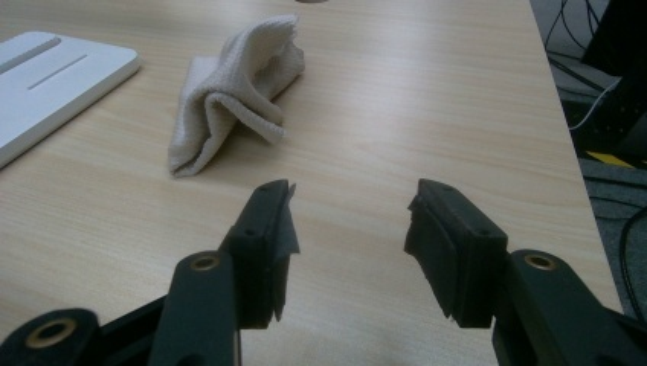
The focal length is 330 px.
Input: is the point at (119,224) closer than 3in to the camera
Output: No.
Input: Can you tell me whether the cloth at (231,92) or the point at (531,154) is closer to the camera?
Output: The cloth at (231,92) is closer.
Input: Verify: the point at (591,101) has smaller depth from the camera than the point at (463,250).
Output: No.
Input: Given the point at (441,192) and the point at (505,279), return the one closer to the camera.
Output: Should be the point at (505,279).
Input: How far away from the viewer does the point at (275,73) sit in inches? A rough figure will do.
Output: The depth is 9in.
